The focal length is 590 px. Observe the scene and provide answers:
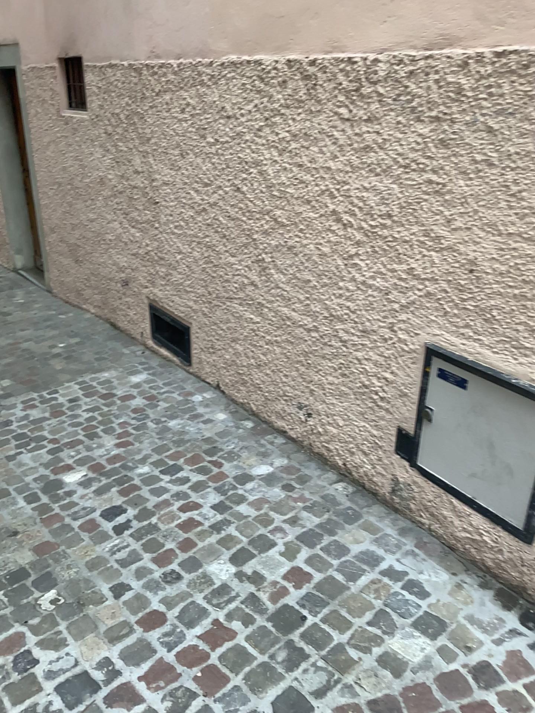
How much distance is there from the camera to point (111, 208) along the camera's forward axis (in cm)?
413

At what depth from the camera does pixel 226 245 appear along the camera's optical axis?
10.4ft

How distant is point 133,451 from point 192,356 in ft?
2.86

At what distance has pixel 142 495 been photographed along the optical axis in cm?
263

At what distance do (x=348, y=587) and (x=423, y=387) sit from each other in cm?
77

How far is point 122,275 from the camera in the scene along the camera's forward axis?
427 cm

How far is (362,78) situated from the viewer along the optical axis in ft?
7.09

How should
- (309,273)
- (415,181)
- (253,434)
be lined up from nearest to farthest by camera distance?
(415,181) → (309,273) → (253,434)

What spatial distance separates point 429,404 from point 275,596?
88cm

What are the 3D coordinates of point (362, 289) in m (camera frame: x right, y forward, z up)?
(0.39, 2.40, 0.24)

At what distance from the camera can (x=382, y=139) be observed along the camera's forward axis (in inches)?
84.0

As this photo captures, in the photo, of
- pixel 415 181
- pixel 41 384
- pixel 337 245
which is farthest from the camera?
pixel 41 384

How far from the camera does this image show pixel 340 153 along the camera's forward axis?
233cm

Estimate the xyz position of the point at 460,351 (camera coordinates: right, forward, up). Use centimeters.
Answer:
(67, 206, -1)

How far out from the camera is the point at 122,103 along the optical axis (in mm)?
3691

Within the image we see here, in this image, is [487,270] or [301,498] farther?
[301,498]

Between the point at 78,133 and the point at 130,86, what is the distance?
34.4 inches

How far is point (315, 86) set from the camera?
2387mm

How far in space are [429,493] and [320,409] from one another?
698mm

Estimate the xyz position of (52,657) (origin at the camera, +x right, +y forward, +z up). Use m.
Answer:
(-0.65, 1.80, -0.94)

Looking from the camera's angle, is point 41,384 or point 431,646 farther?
point 41,384

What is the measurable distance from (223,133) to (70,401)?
1811 millimetres

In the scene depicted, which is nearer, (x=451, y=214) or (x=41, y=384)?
(x=451, y=214)
